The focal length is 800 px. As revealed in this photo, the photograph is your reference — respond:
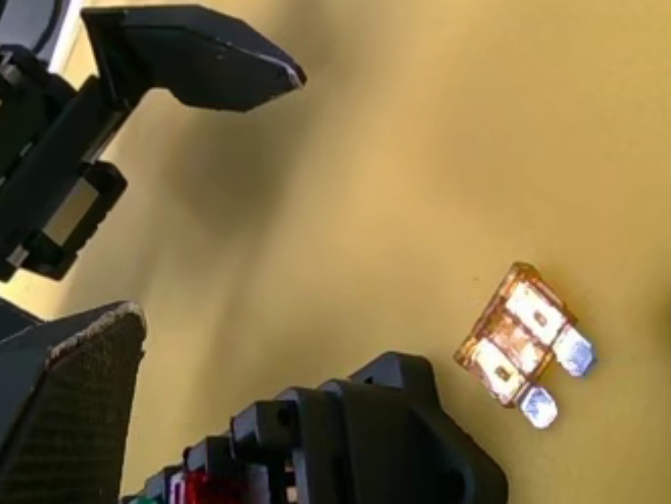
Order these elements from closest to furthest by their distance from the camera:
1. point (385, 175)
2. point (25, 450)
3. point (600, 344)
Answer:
point (25, 450), point (600, 344), point (385, 175)

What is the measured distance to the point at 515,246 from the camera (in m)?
0.13

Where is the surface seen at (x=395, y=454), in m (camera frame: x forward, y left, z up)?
(0.118, -0.009, -0.030)

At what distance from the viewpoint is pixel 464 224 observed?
0.451 ft

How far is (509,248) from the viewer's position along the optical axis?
0.420 ft

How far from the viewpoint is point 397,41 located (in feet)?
0.55

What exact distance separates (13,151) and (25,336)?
4.93 inches

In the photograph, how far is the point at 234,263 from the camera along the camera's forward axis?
0.21m

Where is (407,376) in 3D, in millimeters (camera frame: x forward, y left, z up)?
(130, -12, -20)

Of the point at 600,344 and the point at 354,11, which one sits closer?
the point at 600,344

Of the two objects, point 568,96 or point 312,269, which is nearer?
point 568,96

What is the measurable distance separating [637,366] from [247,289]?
0.12 m

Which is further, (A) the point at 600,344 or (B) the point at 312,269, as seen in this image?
(B) the point at 312,269

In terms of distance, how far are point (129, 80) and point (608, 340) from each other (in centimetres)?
14.9

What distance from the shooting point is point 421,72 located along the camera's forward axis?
0.16m

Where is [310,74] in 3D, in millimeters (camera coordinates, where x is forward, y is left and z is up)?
(198, 6, 44)

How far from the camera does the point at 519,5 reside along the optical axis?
13.8 centimetres

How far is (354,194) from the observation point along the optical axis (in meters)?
0.17

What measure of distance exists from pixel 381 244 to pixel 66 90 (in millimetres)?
100

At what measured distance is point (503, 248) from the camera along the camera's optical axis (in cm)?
12.9

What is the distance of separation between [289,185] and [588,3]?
0.09 m

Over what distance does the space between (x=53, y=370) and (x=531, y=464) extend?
0.234ft

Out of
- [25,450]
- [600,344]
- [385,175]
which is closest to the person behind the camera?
[25,450]
